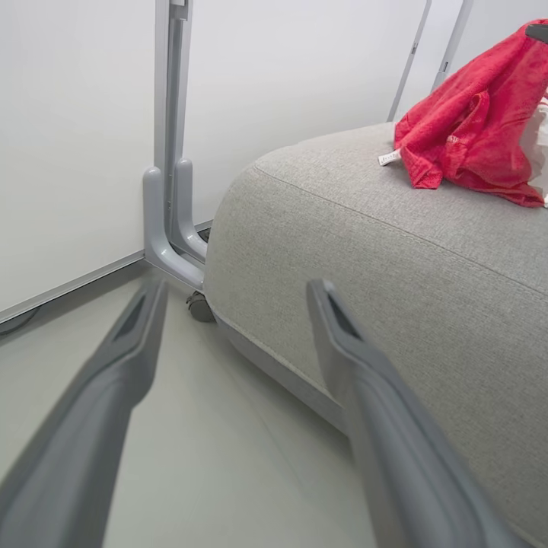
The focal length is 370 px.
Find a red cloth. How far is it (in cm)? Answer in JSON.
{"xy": [457, 132], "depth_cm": 37.4}
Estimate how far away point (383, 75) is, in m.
1.244
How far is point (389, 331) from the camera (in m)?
0.363
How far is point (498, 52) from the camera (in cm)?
36.3
